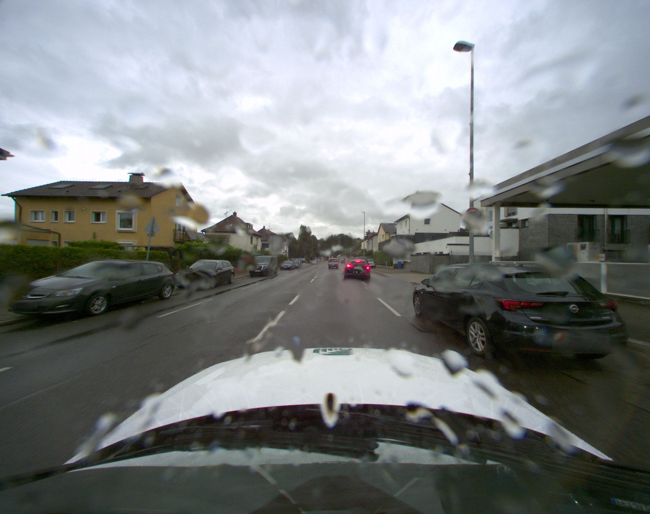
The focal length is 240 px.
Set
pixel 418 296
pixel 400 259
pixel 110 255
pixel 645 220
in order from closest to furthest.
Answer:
pixel 418 296 → pixel 110 255 → pixel 645 220 → pixel 400 259

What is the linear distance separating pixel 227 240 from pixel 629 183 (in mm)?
47365

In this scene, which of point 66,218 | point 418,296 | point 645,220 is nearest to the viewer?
point 418,296

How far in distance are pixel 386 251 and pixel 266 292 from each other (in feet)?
96.8

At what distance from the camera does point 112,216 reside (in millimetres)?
22290

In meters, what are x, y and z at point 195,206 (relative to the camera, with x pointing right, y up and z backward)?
(-16.09, 5.80, -29.14)

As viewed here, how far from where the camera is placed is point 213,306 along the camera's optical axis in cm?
831

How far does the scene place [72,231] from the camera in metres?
22.4

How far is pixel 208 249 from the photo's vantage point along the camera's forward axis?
1912cm

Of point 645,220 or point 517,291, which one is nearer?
point 517,291

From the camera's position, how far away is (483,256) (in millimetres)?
21983

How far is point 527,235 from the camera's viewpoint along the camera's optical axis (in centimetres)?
2116

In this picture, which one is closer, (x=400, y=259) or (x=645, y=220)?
(x=645, y=220)

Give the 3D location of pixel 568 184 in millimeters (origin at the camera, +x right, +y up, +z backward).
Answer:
(10546, 3114, -10746)

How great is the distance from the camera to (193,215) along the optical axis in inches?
1164

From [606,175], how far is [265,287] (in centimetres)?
1581

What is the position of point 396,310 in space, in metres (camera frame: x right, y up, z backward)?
(1.96, -1.59, -7.12)

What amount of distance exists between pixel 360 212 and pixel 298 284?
3302cm

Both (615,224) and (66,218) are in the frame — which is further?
(66,218)

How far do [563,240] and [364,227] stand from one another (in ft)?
95.9

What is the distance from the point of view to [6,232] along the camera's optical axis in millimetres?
20291

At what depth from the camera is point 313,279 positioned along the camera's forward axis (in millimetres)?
18697

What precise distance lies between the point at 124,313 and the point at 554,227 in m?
26.6
